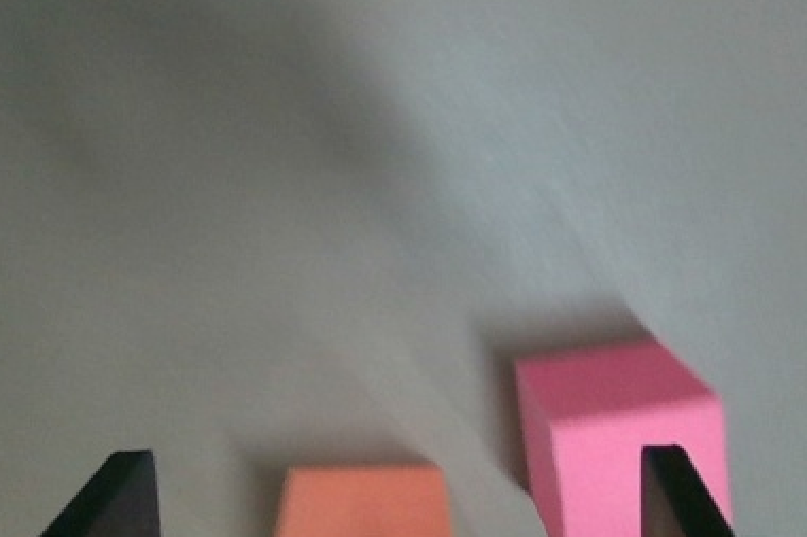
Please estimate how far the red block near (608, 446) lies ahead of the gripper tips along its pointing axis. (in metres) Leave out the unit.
0.099
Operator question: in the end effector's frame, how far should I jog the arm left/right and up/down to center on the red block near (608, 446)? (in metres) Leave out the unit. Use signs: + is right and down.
0.062, 0.047
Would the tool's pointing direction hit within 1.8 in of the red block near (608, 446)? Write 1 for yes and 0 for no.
0
